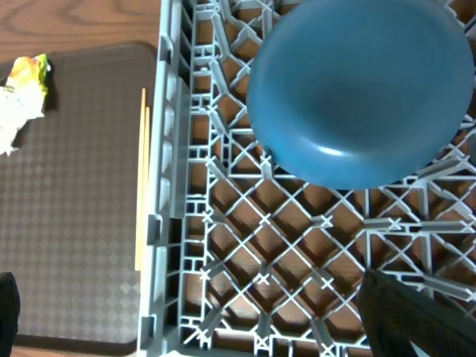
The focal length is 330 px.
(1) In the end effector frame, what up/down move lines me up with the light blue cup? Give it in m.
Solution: up by 0.04 m
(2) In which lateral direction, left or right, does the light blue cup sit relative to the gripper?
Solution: right
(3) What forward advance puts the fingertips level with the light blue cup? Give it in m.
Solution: ~0.21 m
